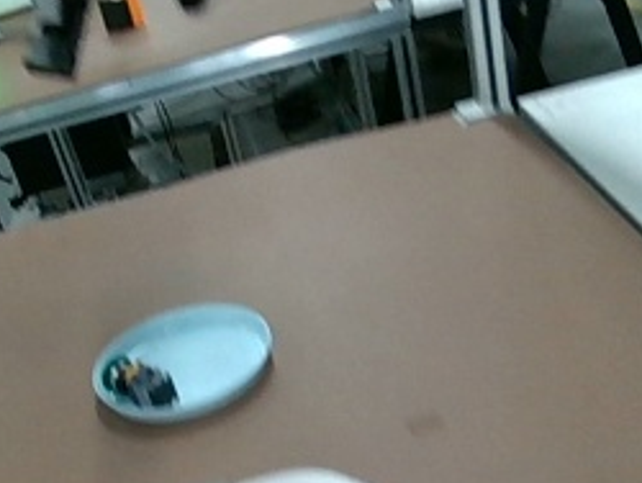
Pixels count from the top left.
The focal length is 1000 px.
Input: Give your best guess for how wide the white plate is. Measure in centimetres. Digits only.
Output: 18.0
